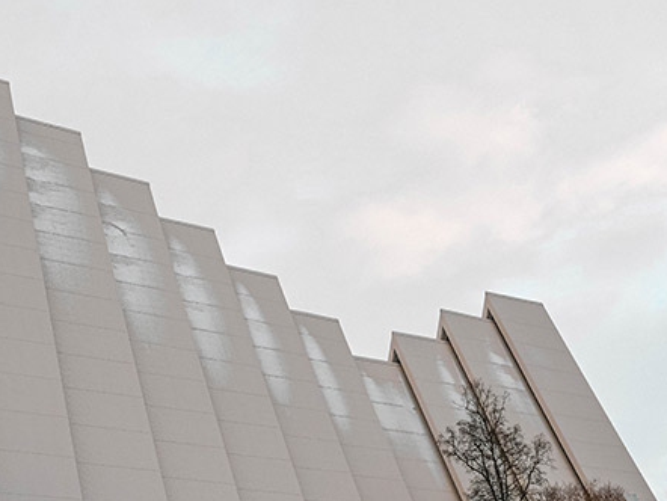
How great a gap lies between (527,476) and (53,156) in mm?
23533

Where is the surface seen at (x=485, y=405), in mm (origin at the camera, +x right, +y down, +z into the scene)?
(6818, 7054, 45922)

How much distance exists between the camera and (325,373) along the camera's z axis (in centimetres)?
4431

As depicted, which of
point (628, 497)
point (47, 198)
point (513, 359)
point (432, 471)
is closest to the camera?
point (628, 497)

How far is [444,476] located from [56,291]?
19.8 m

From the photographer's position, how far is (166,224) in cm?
4257

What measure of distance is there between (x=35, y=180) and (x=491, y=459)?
2203 centimetres

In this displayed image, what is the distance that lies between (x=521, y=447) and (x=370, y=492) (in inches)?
273

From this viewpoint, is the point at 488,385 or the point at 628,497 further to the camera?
the point at 488,385

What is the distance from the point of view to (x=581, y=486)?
4421 centimetres

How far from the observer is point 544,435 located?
155 feet

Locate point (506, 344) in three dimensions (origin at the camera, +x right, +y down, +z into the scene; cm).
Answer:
(895, 496, 5307)

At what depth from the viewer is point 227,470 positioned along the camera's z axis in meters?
33.6

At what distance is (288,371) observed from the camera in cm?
4152

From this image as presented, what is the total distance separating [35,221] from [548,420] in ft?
87.4

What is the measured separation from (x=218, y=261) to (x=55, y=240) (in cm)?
884

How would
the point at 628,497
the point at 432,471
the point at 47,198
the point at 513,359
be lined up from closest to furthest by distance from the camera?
1. the point at 628,497
2. the point at 47,198
3. the point at 432,471
4. the point at 513,359

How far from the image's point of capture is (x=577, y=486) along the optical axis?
1709 inches

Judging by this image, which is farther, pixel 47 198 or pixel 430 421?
pixel 430 421

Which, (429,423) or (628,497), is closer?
(628,497)

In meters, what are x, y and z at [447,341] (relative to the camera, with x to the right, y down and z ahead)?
(5.80, 4.73, 51.94)

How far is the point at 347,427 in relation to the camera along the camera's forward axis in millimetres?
42259

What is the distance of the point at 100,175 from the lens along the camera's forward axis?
4066 centimetres
